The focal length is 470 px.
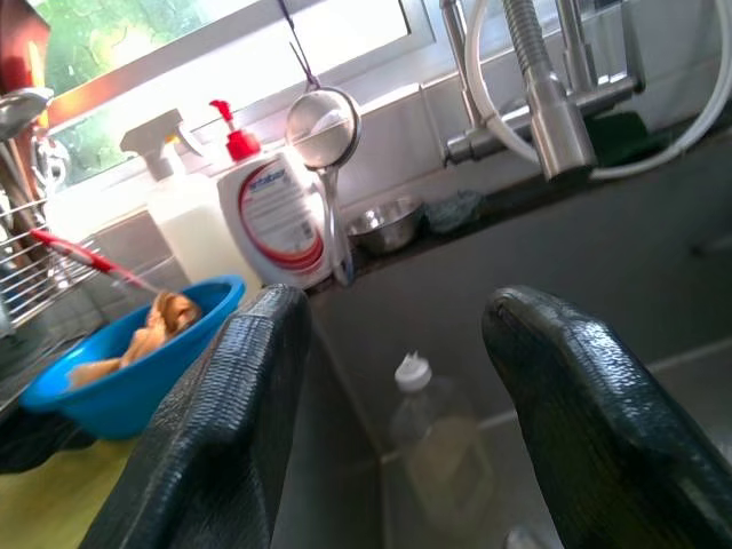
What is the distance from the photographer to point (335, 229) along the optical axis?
0.451 m

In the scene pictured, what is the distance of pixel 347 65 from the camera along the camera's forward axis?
52.6cm

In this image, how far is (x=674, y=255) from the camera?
444mm

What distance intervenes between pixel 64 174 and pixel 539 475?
56.1cm

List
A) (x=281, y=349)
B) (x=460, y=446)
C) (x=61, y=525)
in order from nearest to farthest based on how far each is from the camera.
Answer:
1. (x=281, y=349)
2. (x=61, y=525)
3. (x=460, y=446)

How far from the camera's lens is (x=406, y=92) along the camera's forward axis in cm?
46.3

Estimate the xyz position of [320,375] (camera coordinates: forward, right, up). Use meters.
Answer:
(0.422, -0.046, -0.097)

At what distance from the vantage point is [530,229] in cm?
43.0

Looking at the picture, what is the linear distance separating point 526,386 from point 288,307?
0.046 m

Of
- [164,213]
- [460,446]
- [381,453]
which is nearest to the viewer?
[460,446]

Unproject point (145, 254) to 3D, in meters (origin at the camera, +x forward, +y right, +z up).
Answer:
(0.495, -0.246, 0.018)

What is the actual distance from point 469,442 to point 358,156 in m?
0.300

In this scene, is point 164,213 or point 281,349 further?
point 164,213

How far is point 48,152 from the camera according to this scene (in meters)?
0.463

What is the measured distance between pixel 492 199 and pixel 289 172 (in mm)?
203

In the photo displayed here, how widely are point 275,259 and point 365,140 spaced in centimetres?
15.5

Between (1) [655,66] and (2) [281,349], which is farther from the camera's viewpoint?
(1) [655,66]

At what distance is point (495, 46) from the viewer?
0.440m

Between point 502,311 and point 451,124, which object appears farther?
point 451,124

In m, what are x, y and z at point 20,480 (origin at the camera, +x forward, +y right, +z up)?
(0.319, -0.248, -0.149)

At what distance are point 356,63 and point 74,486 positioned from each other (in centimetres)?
47.7

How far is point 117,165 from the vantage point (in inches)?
19.33

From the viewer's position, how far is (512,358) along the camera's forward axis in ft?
0.294
